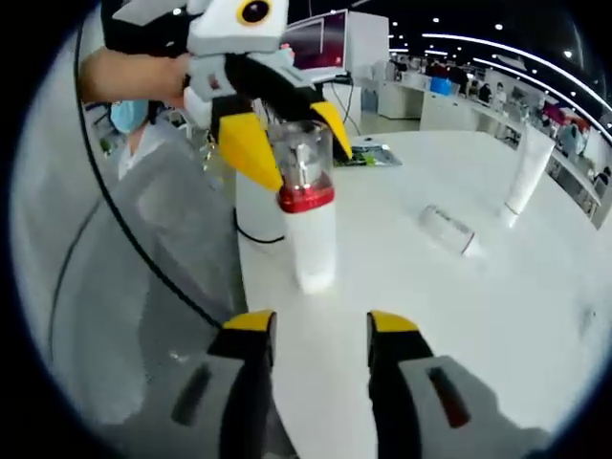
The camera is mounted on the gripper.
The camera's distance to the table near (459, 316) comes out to 165 mm.
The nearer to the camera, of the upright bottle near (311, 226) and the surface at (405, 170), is the upright bottle near (311, 226).
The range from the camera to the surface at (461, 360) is 128 mm.
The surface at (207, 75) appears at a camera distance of 88 mm.
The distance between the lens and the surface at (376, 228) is 271 mm.
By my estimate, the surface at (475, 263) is 209 mm from the camera.
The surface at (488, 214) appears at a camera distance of 273 mm.
